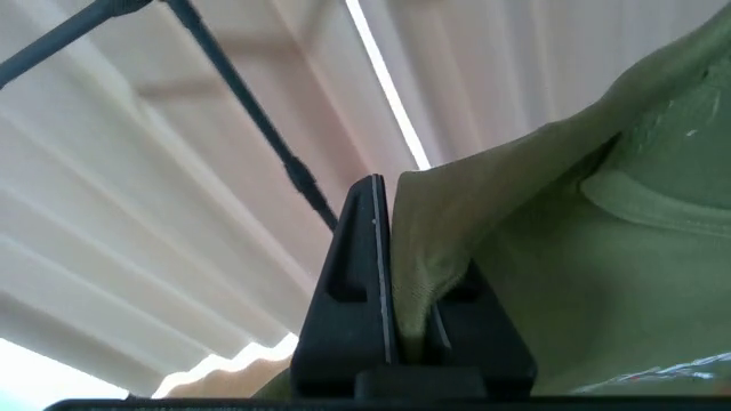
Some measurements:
Q1. What's the z-distance of the spot at x=310, y=53 from the camera?
A1. 628 millimeters.

Q2. Please report the distance between the lens and the spot at x=402, y=153.
A2. 721 millimeters.

Q3. How far from the camera would you say the spot at x=563, y=67 is?
A3. 655 millimeters.

Q4. From where this photo was taken, how far away is the spot at x=23, y=119?
A4. 669 millimeters.

Q5. distance from camera to the spot at x=217, y=357?
A5. 1304 millimeters.

Q6. distance the spot at x=563, y=67 and the spot at x=23, y=119
A6. 975 millimeters.

